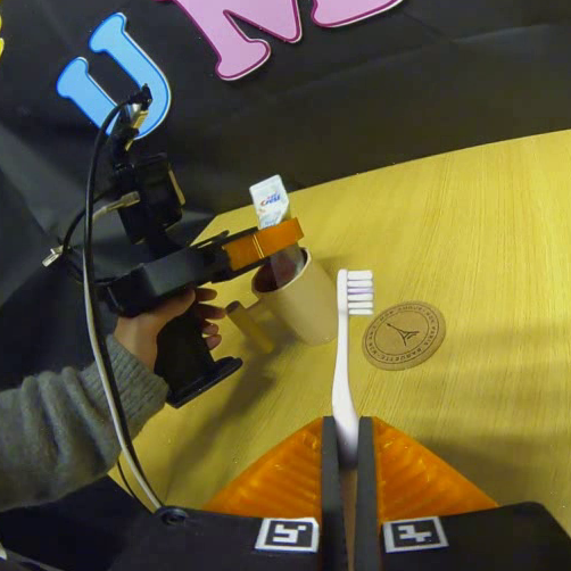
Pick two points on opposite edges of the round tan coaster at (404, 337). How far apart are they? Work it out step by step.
True size ~ 8.4 cm
Opposite edges: (366, 355), (442, 317)
Apparent size = sqrt((442 - 366)**2 + (355 - 317)**2) = 85 px
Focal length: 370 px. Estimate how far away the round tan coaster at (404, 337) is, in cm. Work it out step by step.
Depth = focal length * true size / apparent size = 370 * 8.4 / 85 = 36.6 cm
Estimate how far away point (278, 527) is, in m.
0.062
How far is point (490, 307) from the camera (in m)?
0.318
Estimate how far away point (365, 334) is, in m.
0.372
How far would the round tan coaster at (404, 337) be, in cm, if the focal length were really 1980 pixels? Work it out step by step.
Depth = focal length * true size / apparent size = 1980 * 8.4 / 85 = 195.7 cm
